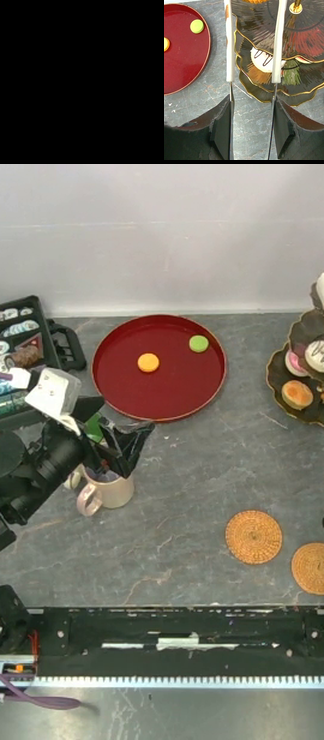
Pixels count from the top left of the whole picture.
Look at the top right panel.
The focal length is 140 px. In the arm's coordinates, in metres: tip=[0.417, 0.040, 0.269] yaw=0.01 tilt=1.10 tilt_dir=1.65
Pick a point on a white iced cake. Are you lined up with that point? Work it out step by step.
White iced cake: pixel (264, 61)
Spot straight below the gripper: (266, 105)
Gap right in the picture ~ 0.006 m
Gap up in the picture ~ 0.072 m
Picture right, in the arm's axes = (cos(yaw), sin(yaw)) = (cos(0.01), sin(0.01)) = (1.000, 0.010)
Picture up, in the arm's axes = (-sin(yaw), cos(yaw)) = (-0.010, 1.000)
Move = gap right * picture right + gap up * picture up = 0.006 * (1.000, 0.010) + 0.072 * (-0.010, 1.000) = (0.005, 0.072) m
New position = tip + move = (0.417, 0.040) + (0.005, 0.072) = (0.422, 0.112) m
Distance to move = sqrt(0.005**2 + 0.072**2) = 0.072 m
Lined up (within 0.02 m)? 0.072 >= 0.02, so no
